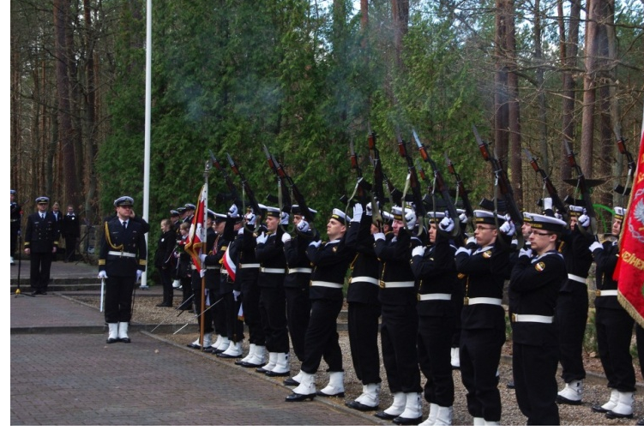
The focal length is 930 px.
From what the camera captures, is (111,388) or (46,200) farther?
(46,200)

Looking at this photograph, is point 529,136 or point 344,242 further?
point 529,136

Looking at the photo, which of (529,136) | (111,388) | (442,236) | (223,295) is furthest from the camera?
(529,136)

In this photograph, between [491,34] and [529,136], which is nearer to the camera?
[491,34]

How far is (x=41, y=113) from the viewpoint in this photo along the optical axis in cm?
3020

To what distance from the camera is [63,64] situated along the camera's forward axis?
25.6m

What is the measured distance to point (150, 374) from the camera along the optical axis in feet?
32.9

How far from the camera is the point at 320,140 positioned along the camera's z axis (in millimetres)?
17533

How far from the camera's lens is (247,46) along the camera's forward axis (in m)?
18.9

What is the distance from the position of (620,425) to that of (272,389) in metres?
3.48

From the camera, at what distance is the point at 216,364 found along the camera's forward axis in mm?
10968

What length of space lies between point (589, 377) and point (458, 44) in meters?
7.67

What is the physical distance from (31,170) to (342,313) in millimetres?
20746

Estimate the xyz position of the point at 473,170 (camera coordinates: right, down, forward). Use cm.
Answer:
(247, -72, 1498)

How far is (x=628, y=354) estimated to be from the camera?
25.7ft

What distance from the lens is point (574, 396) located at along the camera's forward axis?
863cm

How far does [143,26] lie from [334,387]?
13046mm

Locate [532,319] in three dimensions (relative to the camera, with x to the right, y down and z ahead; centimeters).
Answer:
(145, 72, 633)

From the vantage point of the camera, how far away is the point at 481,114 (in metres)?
15.9

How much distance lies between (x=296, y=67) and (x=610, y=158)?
239 inches

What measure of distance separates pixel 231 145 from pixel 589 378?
10428 mm

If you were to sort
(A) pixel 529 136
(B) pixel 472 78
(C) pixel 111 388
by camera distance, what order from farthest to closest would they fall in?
(A) pixel 529 136 → (B) pixel 472 78 → (C) pixel 111 388

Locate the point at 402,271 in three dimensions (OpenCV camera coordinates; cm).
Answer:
(68, 48, 782)
